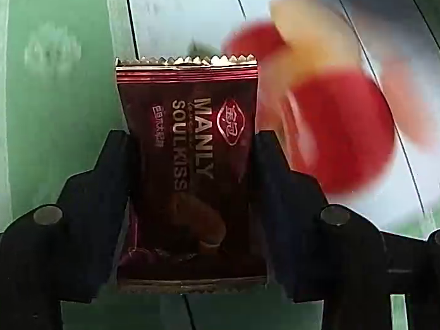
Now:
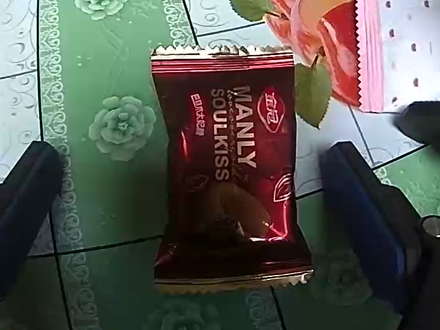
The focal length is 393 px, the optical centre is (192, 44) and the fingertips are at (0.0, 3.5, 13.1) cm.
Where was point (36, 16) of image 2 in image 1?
out of view
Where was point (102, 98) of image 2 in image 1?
[47, 167]
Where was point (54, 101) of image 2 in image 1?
out of view
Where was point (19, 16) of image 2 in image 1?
out of view
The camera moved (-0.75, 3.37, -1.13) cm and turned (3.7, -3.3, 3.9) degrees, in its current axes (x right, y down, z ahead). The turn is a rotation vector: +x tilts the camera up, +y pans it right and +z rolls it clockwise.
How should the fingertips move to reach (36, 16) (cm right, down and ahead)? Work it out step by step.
Same point in image 1: out of view, so can't triangulate
Estimated depth ≈ 15.0 cm
Right of the camera ≈ -6.3 cm
Down from the camera ≈ -1.1 cm
From the fingertips = (right, down, depth) − fingertips = (-6.3, -1.1, 15.0) − (0.0, 3.5, 13.1) = (-6.3, -4.6, 1.9) cm
If I closed now, would that point be between the fingertips? no
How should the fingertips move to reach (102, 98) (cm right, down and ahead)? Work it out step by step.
Same point in image 1: (47, 167)
Lens distortion: too large to triangulate
Estimated depth ≈ 13.0 cm
Right of the camera = (x − centre x) × depth / focal length = (102 − 192) × 13.0 / 393 = -3.0 cm
Down from the camera = (y − centre y) × depth / focal length = (98 − 44) × 13.0 / 393 = 1.8 cm
From the fingertips = (right, down, depth) − fingertips = (-3.0, 1.8, 13.0) − (0.0, 3.5, 13.1) = (-3.0, -1.7, -0.1) cm
If I closed now, would that point be between the fingertips? maybe
